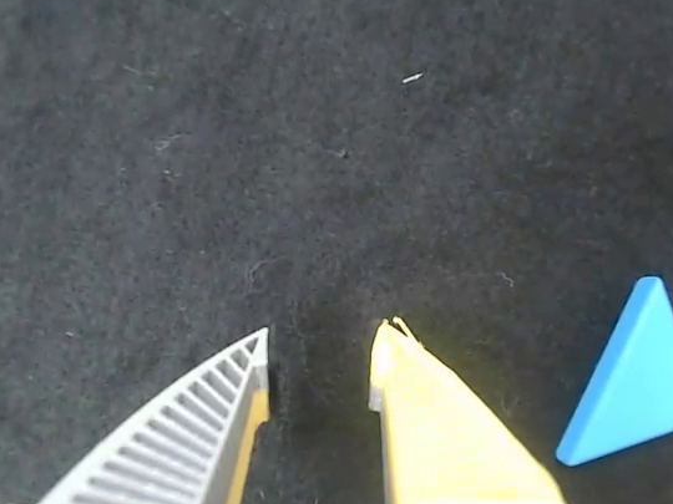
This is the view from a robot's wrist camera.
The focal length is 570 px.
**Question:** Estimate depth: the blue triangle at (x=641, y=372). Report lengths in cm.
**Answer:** The depth is 13.2 centimetres.

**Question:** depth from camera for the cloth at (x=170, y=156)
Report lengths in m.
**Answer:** It's about 0.138 metres away.

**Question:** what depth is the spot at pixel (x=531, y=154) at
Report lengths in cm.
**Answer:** Approximately 14.1 centimetres.

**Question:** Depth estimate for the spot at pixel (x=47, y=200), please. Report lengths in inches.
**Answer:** It's 5.4 inches away.

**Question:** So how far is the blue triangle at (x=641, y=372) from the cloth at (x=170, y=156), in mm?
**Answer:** I'd say 121 millimetres.

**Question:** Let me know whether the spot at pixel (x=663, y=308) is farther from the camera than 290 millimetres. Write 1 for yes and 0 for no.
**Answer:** 0

